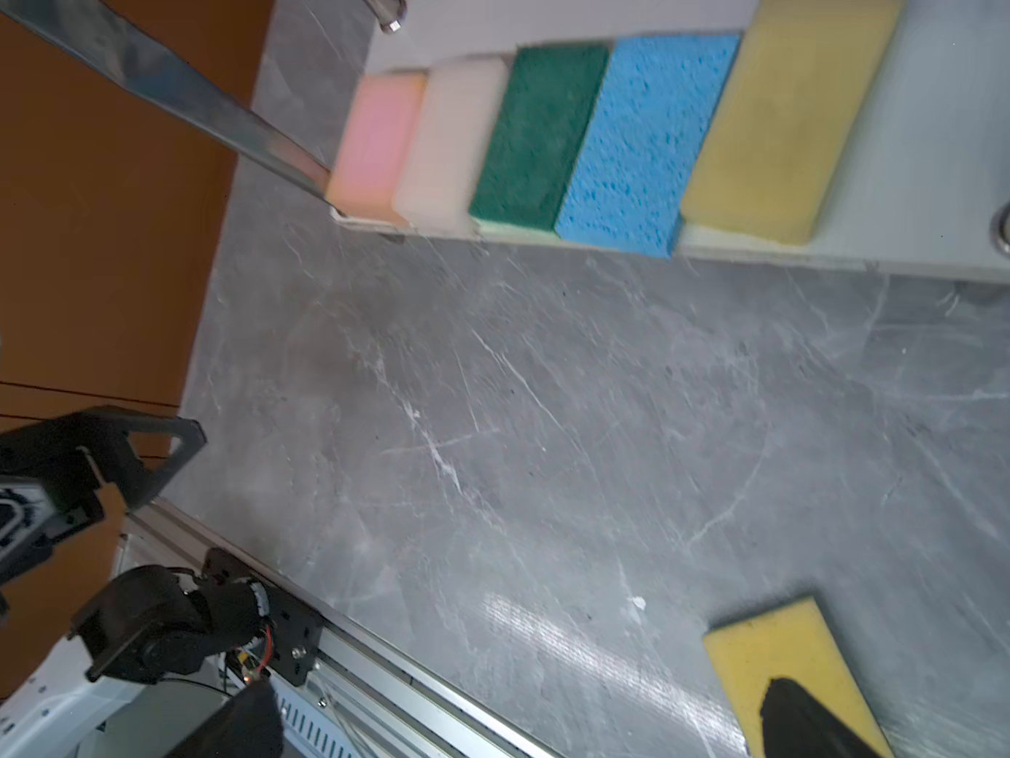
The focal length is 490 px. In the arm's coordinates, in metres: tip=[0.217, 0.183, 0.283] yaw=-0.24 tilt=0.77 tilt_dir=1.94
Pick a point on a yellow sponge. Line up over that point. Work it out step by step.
Yellow sponge: at (781, 643)
Going straight down, the gripper lands at: (709, 555)
Offset right in the picture ≈ 0.041 m
Offset up in the picture ≈ -0.044 m
Picture right, in the arm's axes = (cos(yaw), sin(yaw)) = (cos(-0.24), sin(-0.24)) = (0.971, -0.238)
Picture up, in the arm's axes = (-sin(yaw), cos(yaw)) = (0.238, 0.971)
Move = offset right × picture right + offset up × picture up = 0.041 × (0.971, -0.238) + (-0.044) × (0.238, 0.971) = (0.029, -0.052) m
Goal = tip + move = (0.217, 0.183) + (0.029, -0.052) = (0.246, 0.131) m
Length of the move = √(0.029² + (-0.052)²) = 0.060 m
Lined up already (within 0.02 m)? 0.060 ≥ 0.02, so no
